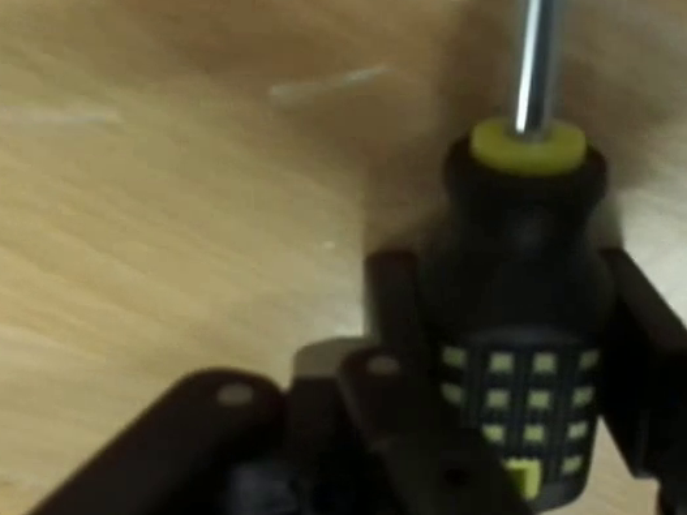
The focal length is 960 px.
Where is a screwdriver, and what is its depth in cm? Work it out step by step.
Position in the image: (515, 278)
Edge pixels: (443, 175), (605, 167)
Span in pixels = sqrt((605 - 443)**2 + (175 - 167)**2) = 162 px
Physical span ~ 2.4 cm
Depth = focal length * physical span / span in pixels = 960 * 2.4 / 162 = 14.2 cm
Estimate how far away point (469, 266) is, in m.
0.141
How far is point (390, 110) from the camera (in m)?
0.152
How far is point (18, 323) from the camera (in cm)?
17.7
